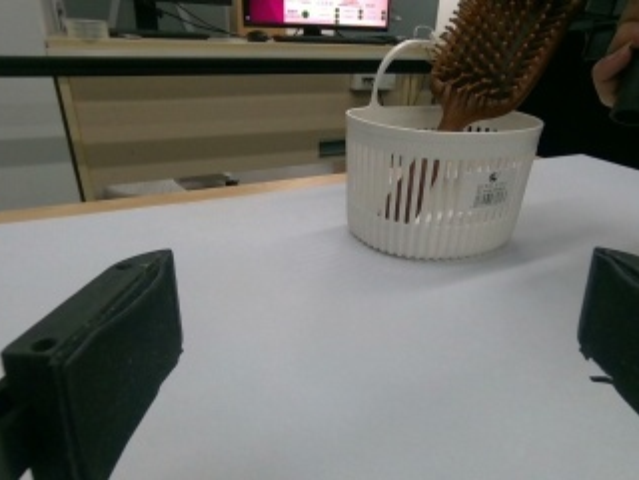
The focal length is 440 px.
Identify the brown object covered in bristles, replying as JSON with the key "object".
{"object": "hairbrush"}
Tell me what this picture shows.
A white plastic basket with a brown hairbrush in it stands on a white table between two dark gripper fingers, with a desk and a lit screen in the background.
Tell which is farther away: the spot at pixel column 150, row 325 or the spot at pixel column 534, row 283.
spot at pixel column 534, row 283
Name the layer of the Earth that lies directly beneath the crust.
The mantle lies directly beneath the Earth's crust.
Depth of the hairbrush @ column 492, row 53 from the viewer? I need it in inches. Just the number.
13.1
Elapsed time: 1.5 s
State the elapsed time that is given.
The elapsed time is 1.5 s.
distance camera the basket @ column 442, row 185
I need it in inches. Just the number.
12.0
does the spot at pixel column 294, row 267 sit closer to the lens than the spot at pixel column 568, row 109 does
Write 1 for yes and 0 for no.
1
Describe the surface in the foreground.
It is a flat, plain white tabletop.
